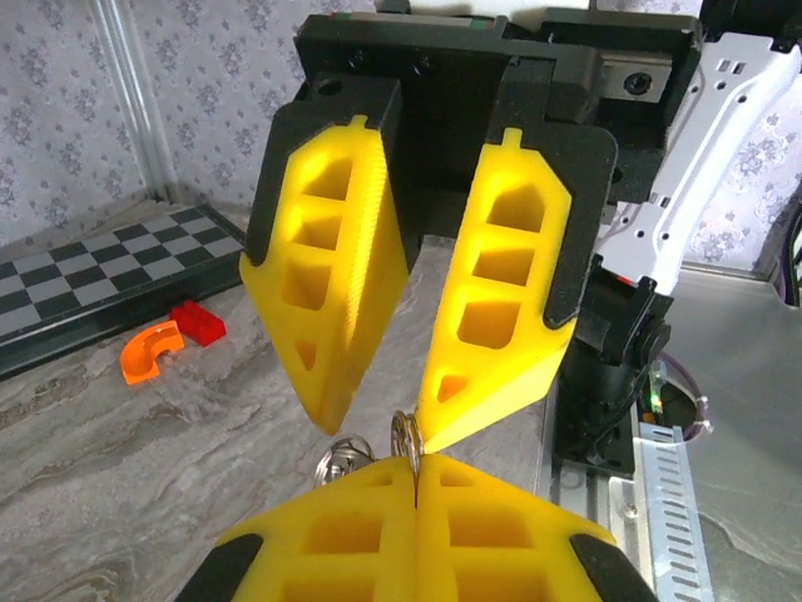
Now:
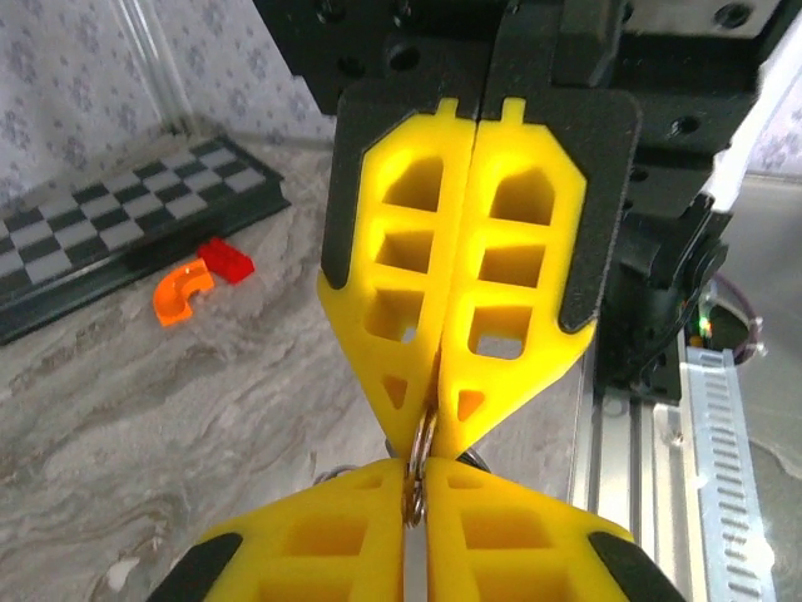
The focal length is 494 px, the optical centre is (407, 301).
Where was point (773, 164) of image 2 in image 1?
[713, 258]
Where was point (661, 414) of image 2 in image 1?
[615, 487]
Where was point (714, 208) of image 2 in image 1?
[657, 291]
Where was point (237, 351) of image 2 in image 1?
[202, 413]
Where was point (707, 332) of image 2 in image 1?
[658, 409]
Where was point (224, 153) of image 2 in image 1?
[206, 221]
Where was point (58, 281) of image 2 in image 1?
[24, 335]
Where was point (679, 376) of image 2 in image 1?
[633, 450]
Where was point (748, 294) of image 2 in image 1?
[694, 374]
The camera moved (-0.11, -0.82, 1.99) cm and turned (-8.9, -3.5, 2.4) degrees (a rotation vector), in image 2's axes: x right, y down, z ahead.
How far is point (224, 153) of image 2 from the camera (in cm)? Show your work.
Same point in image 1: (206, 221)
Lens distortion: small
With the camera's turn undone = (206, 221) rotated by (8.9, 3.5, -2.4) degrees = (229, 151)
Disparity in x = 229 - 224 = 5 px, too small to triangulate
Depth ≈ 68.0 cm
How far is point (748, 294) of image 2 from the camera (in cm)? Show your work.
Same point in image 1: (694, 374)
Lens distortion: small
With the camera's turn undone = (694, 374) rotated by (8.9, 3.5, -2.4) degrees = (734, 285)
Disparity in x = 734 - 748 = -14 px
Pixels from centre = 734 - 407 = 327 px
Depth = (focal length * move right - pixels from centre * move ahead) / disparity = (494 * (-0.11) - 327 * 1.99) / (-14) = (-54.34 - 650.73) / (-14) = -705.07 / (-14) = 50.4 cm
